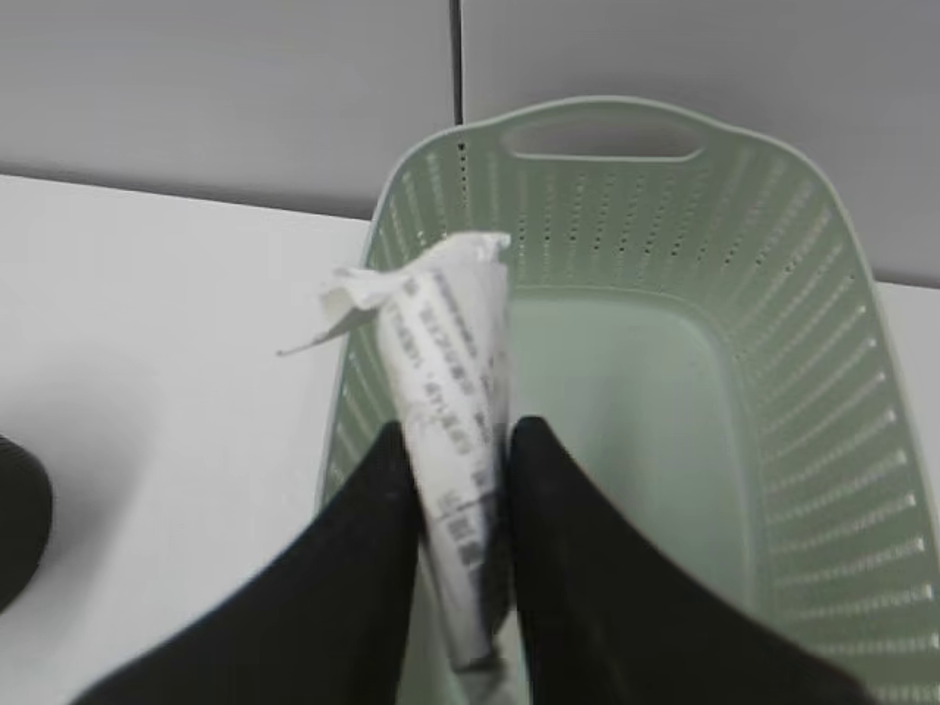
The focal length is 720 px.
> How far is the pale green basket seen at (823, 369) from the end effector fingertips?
Distance is 168 millimeters.
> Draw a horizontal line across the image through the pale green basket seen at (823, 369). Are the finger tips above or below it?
In the image, the finger tips are below the pale green basket seen at (823, 369).
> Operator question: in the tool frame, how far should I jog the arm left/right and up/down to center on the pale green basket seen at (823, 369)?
Go 121 millimeters right and 40 millimeters down.
